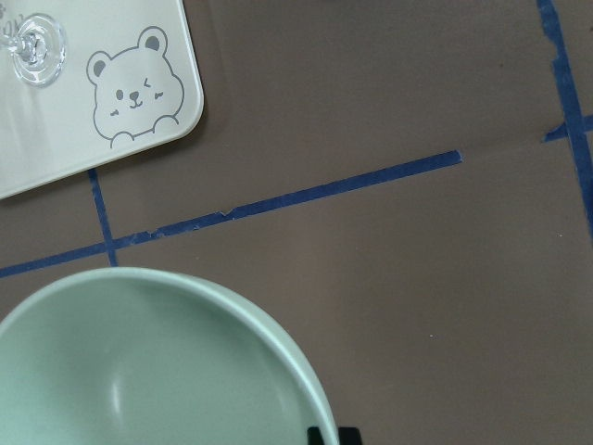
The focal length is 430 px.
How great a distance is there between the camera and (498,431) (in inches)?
12.19

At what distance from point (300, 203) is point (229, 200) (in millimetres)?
65

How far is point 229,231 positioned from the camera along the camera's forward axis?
1.217 feet

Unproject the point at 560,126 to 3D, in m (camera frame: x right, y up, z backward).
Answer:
(0.173, 0.062, -0.282)

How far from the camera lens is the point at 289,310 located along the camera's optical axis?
1.174 feet

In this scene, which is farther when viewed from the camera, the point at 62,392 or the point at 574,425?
the point at 574,425

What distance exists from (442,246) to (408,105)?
0.106 meters

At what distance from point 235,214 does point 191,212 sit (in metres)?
0.044

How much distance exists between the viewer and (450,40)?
299 mm

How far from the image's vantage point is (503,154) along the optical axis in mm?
294

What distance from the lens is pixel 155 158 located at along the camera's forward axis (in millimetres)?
390

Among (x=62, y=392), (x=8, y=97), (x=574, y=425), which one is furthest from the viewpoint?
(x=8, y=97)

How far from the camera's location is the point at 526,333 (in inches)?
11.74

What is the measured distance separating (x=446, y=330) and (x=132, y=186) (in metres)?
0.300

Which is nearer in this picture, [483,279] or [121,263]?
[483,279]

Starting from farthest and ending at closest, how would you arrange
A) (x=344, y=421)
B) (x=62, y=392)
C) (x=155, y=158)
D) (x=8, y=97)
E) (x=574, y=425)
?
1. (x=8, y=97)
2. (x=155, y=158)
3. (x=344, y=421)
4. (x=574, y=425)
5. (x=62, y=392)

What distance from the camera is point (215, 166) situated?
370 mm

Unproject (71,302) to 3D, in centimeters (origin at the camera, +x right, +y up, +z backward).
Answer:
(-9.5, -3.4, -18.1)

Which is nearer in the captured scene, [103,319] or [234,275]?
[103,319]

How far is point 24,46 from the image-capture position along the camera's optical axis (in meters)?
0.423

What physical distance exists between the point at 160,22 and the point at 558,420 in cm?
44.0

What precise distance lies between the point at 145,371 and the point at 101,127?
29.0 centimetres

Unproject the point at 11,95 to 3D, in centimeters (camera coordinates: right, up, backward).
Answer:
(-29.6, 13.0, -44.1)
